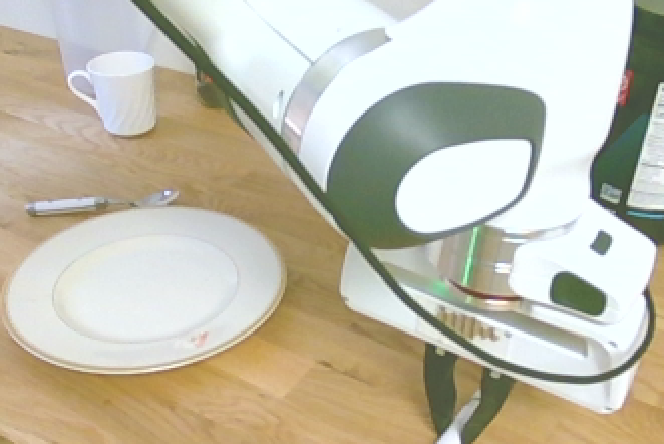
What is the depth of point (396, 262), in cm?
50.7
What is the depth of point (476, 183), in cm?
35.2
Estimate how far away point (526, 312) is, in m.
0.47
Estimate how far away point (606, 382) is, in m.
0.46
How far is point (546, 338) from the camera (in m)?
0.47
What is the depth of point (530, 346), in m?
0.48
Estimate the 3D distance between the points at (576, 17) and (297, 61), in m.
0.12
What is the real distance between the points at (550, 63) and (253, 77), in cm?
14.1
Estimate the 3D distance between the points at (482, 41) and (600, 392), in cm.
23.1
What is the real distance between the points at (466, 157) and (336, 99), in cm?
6.1
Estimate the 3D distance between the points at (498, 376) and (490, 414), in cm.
3.7
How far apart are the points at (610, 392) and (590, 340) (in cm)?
3.5
